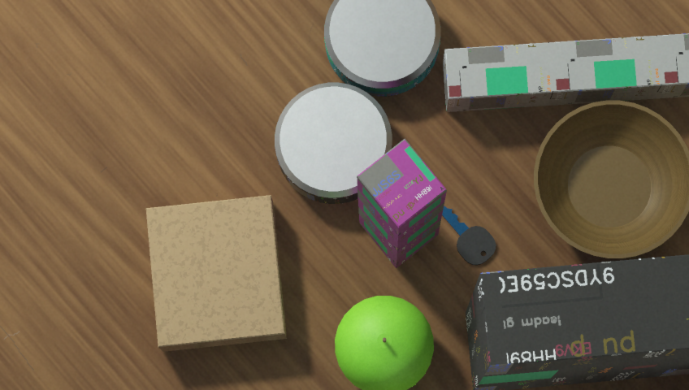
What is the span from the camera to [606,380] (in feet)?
4.75

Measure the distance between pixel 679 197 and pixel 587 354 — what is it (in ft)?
0.82

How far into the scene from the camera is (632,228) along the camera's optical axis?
1.46 meters

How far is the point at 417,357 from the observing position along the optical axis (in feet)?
4.60

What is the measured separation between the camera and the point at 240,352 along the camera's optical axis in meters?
1.46

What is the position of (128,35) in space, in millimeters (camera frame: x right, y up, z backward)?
(-161, 119, -1503)

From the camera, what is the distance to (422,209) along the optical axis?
1285 mm

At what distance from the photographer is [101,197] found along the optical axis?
148.2cm

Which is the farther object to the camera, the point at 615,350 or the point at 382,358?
the point at 382,358

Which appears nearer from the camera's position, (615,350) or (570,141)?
(615,350)

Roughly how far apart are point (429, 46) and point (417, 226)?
0.18 meters

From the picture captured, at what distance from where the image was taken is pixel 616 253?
1435 millimetres

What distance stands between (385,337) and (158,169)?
222mm

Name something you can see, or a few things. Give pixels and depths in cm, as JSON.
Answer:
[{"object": "box", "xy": [400, 202], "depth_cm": 128.4}, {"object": "bowl", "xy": [613, 179], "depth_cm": 147.4}]

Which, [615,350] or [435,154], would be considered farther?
[435,154]

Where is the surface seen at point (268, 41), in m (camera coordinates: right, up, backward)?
(-0.056, 0.115, -1.501)

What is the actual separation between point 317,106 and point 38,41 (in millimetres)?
220

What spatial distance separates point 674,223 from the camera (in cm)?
144.1
